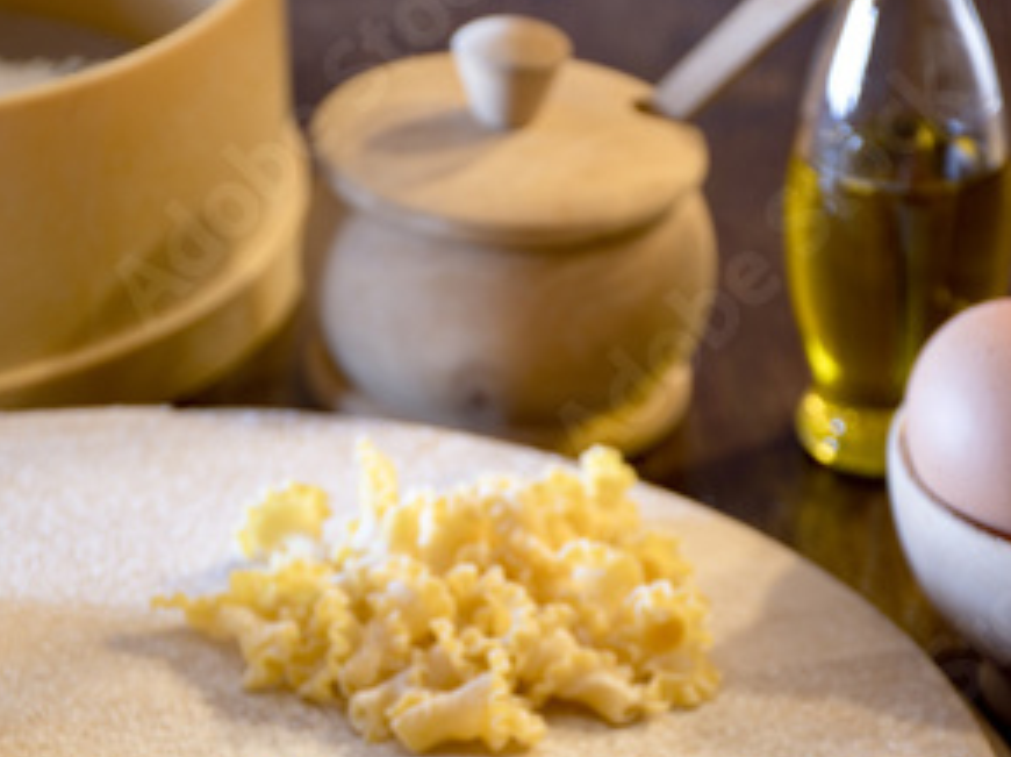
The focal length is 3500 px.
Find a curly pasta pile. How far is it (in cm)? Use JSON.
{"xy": [468, 605], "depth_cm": 63.9}
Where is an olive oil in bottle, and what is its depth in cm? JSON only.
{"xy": [887, 273], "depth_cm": 70.1}
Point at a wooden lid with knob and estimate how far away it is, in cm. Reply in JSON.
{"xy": [507, 141], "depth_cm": 70.8}
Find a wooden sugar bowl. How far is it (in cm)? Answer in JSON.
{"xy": [510, 245], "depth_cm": 69.4}
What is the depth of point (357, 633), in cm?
63.7
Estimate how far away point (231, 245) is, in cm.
74.1
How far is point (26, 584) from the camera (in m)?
0.661
